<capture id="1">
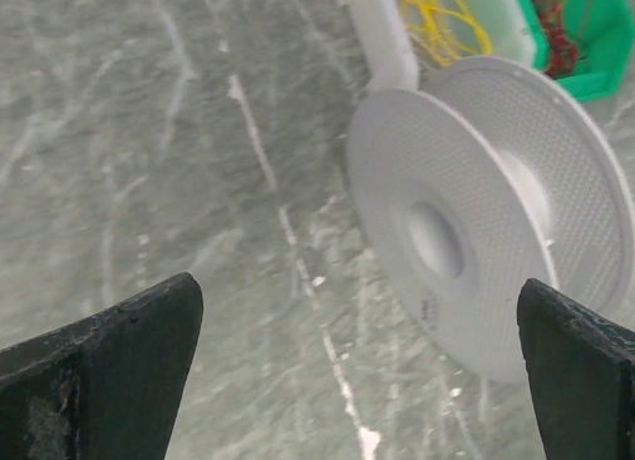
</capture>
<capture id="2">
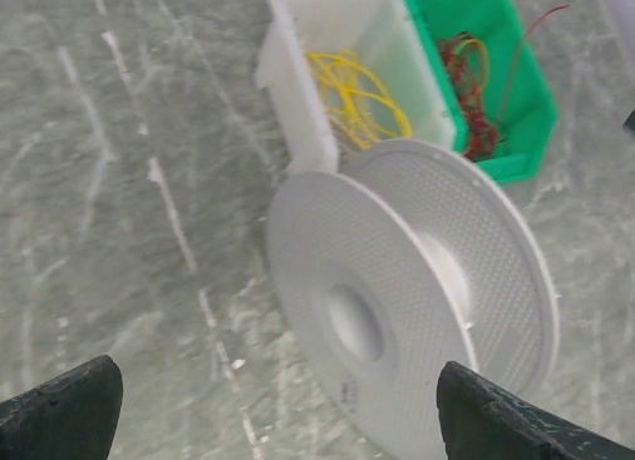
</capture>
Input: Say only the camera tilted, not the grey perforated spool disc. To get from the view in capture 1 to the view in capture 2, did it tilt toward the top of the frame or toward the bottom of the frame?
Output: toward the top of the frame
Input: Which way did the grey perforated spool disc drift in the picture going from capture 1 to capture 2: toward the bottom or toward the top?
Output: toward the bottom
